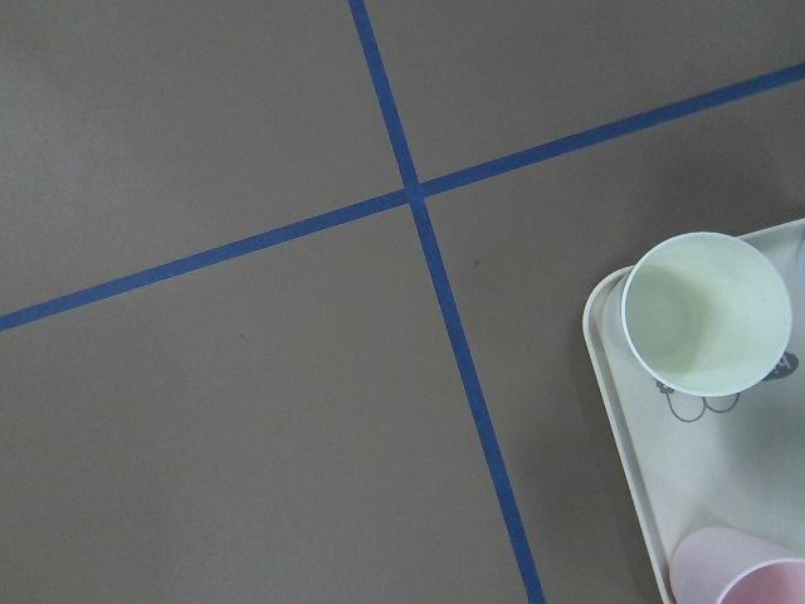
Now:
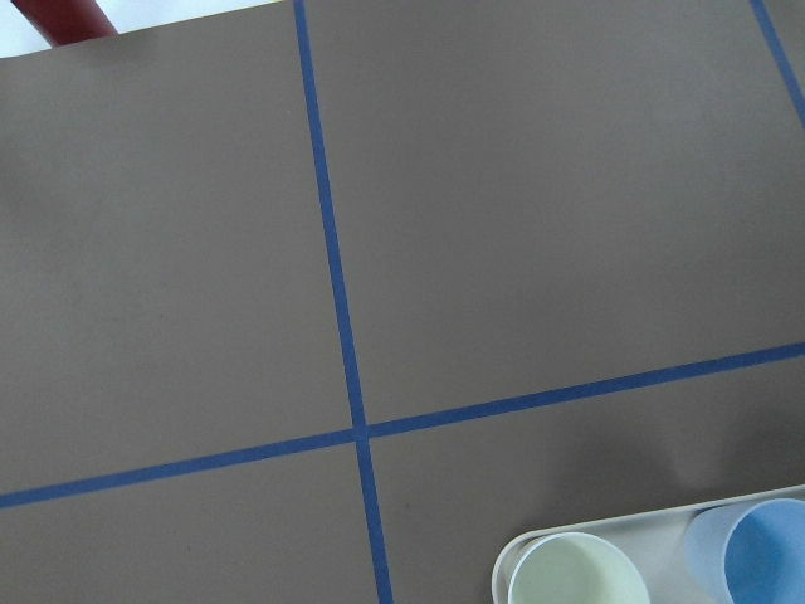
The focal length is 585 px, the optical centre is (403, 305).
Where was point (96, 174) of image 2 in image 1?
out of view
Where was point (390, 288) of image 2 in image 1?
[427, 20]
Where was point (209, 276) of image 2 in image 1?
[209, 36]
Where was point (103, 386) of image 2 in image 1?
[113, 179]
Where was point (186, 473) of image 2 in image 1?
[225, 260]
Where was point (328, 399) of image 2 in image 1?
[372, 159]
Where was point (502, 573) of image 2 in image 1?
[592, 318]
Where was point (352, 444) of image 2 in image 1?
[406, 206]
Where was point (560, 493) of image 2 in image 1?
[650, 228]
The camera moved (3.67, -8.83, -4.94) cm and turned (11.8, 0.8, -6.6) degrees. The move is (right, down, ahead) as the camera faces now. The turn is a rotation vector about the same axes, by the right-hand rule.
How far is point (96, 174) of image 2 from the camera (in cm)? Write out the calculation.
Same point in image 1: out of view, so can't triangulate
Depth by eye ≈ 50.7 cm
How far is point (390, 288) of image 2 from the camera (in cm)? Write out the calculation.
Same point in image 1: (427, 20)
Lens distortion: small
Without the rotation = (427, 20) rotated by (-11.8, -0.8, 6.6) degrees = (441, 161)
Parallax in y = 161 - 288 = -127 px
Pixels from centre = 161 - 305 = -144 px
Depth = (focal length · move down - pixels from centre · move ahead) / parallax = (585 · (-8.83) - (-144) · (-4.94)) / (-127) = (-5165.55 - 711.36) / (-127) = -5876.91 / (-127) = 46.3 cm
